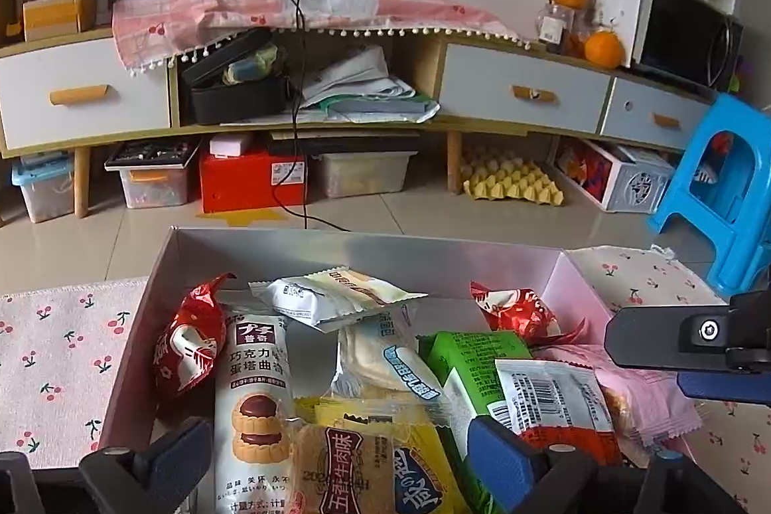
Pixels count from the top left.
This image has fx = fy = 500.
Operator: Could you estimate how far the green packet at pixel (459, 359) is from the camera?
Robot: It's 22 cm away.
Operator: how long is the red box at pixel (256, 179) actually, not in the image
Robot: It's 22 cm long.
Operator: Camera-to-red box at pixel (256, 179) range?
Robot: 98 cm from the camera.
